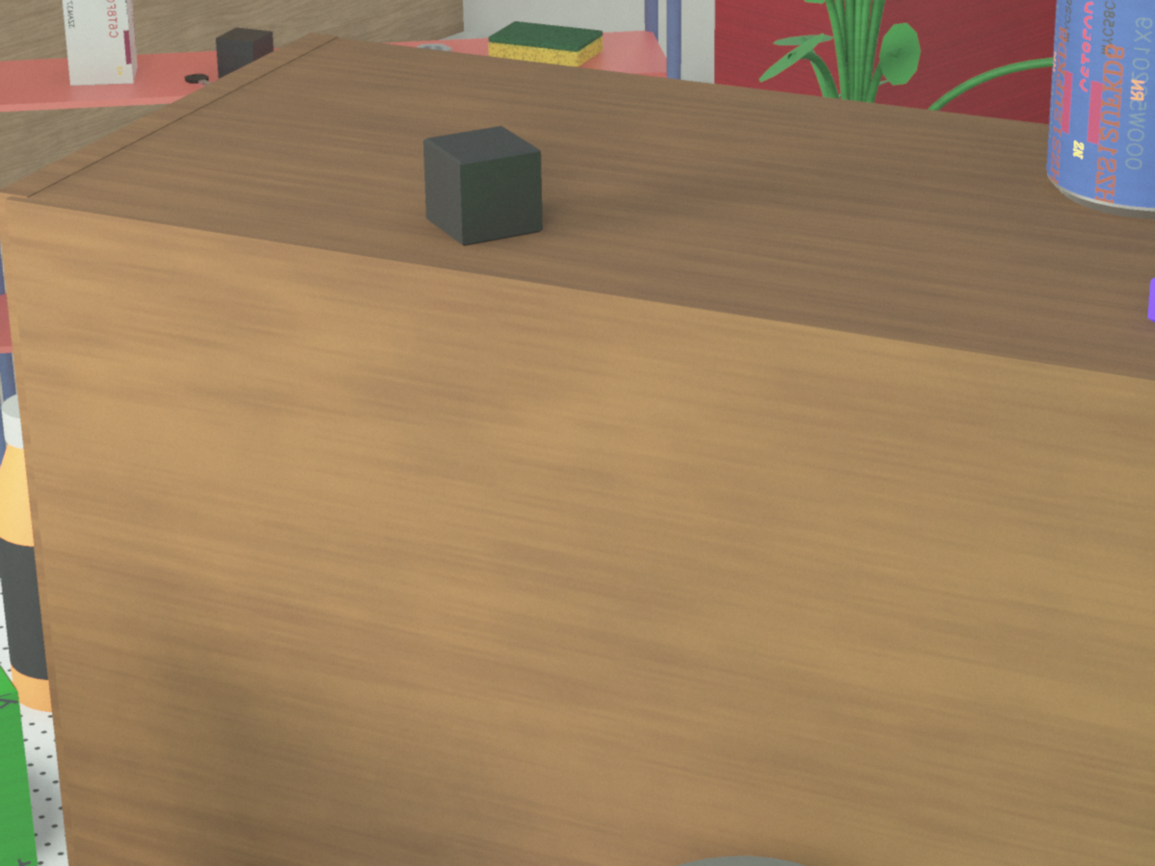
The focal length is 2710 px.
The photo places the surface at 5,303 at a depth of 3.125 meters.
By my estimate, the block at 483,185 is 0.802 meters from the camera.
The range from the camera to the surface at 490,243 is 0.809 meters.
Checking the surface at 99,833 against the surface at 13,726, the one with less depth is the surface at 13,726.
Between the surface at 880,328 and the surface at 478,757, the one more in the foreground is the surface at 880,328.
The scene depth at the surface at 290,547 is 0.856 meters.
